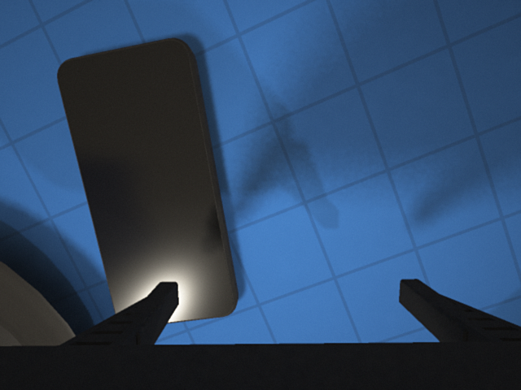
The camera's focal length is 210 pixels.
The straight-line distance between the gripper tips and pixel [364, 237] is 5.5 cm.
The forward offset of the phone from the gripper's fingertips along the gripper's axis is 2.7 cm.
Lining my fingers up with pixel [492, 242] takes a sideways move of 11.0 cm right.
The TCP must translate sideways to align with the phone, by 6.6 cm left.
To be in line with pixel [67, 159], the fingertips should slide 11.7 cm left.
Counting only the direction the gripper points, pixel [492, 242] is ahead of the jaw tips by 2.8 cm.
